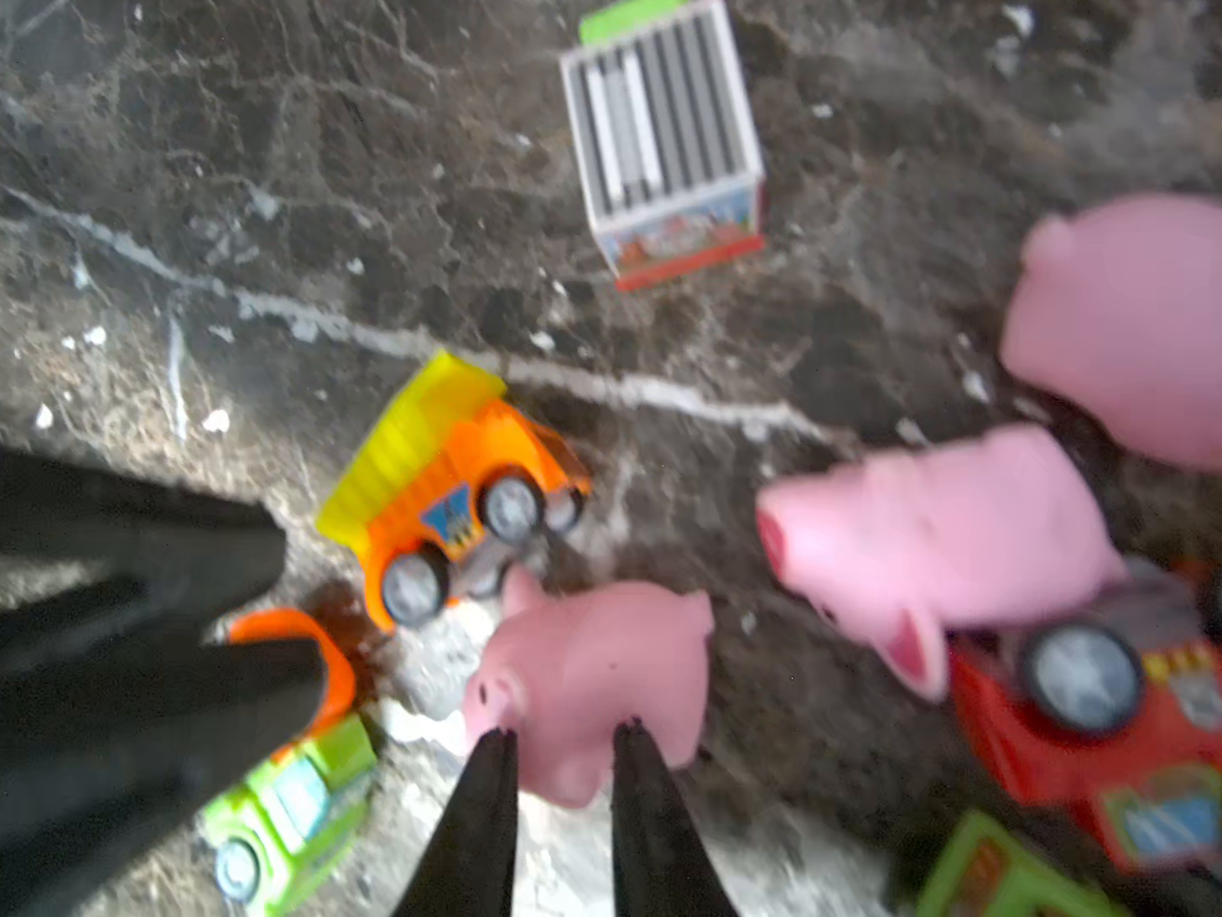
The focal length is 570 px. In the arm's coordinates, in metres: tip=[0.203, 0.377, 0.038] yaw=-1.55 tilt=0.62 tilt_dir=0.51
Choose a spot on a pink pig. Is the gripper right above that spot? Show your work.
Pink pig: pixel (591, 659)
Spot straight below the gripper: (561, 749)
Error right in the picture ≈ 0.005 m
Error up in the picture ≈ 0.014 m
Picture right, in the arm's axes = (cos(yaw), sin(yaw)) = (cos(-1.55), sin(-1.55)) = (0.021, -1.000)
Picture up, in the arm's axes = (-sin(yaw), cos(yaw)) = (1.000, 0.021)
Move = error right × picture right + error up × picture up = 0.005 × (0.021, -1.000) + 0.014 × (1.000, 0.021) = (0.014, -0.005) m
Goal = tip + move = (0.203, 0.377) + (0.014, -0.005) = (0.217, 0.372) m
Distance to move = √(0.014² + (-0.005)²) = 0.015 m
Lined up (within 0.02 m)? 0.015 < 0.02, so yes
